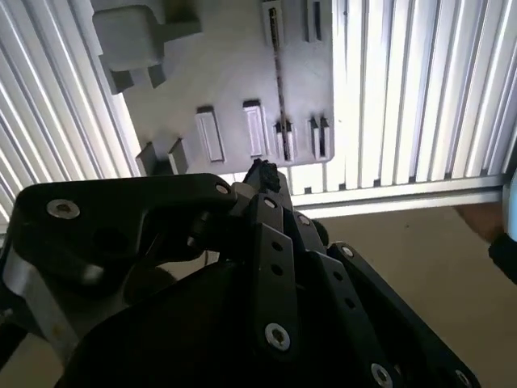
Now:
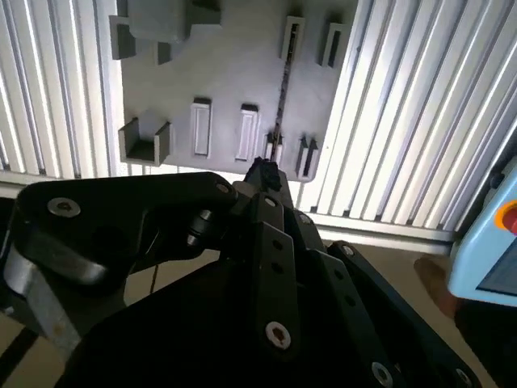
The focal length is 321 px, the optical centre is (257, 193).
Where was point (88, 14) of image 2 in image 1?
[83, 59]
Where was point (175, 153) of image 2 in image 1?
[193, 166]
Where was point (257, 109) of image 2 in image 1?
[258, 103]
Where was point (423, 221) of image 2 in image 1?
[463, 171]
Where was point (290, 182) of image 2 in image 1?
[310, 166]
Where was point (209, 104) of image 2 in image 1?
[212, 111]
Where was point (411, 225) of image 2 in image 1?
[451, 179]
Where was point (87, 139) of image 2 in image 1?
[113, 173]
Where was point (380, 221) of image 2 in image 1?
[415, 182]
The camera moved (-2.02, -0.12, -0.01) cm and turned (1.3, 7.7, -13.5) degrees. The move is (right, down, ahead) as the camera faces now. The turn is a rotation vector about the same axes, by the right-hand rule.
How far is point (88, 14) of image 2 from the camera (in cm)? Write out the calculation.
Same point in image 1: (83, 59)
Lens distortion: small
Without the rotation = (83, 59) rotated by (-1.3, -7.7, 13.5) degrees = (65, 13)
Shift in x = 65 - 88 = -23 px
Pixels from centre = 65 - 257 = -192 px
Depth = (focal length · move right - pixels from centre · move ahead) / shift = (321 · (-2.02) - (-192) · (-0.01)) / (-23) = (-648.42 - 1.92) / (-23) = -650.34 / (-23) = 28.3 cm
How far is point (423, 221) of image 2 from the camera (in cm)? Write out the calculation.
Same point in image 1: (463, 171)
Lens distortion: small
Without the rotation = (463, 171) rotated by (-1.3, -7.7, 13.5) degrees = (406, 220)
Shift in x = 406 - 423 = -17 px
Pixels from centre = 406 - 257 = 149 px
Depth = (focal length · move right - pixels from centre · move ahead) / shift = (321 · (-2.02) - 149 · (-0.01)) / (-17) = (-648.42 - (-1.49)) / (-17) = -646.93 / (-17) = 38.1 cm
